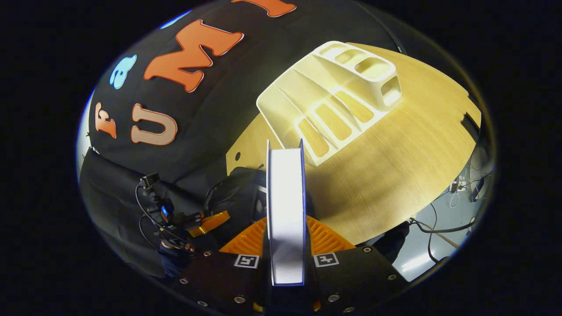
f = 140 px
- I need to know which of the bookshelf near 329,101 and point 218,122 is farther from the camera.
= point 218,122
- I need to know which of point 280,229 and point 380,104 is farther from the camera.
= point 380,104
- I need to know which of point 318,203 and point 184,221 is farther from the camera.
= point 318,203
- I need to know which of point 233,134 and point 294,175 is farther from the camera.
= point 233,134
- Point 184,221 from the bookshelf near 329,101, distance, in centimeters? A rough figure will do. Leave out the unit.
= 58
